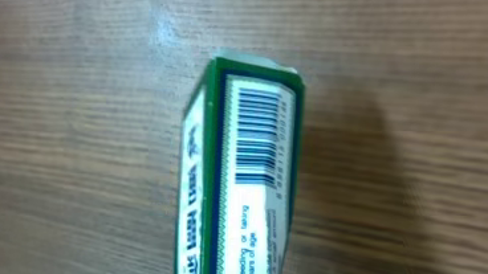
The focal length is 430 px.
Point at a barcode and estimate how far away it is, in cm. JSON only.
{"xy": [257, 102], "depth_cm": 8.1}
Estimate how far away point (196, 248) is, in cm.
8.4
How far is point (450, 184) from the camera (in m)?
0.121
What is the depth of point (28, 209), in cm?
19.5
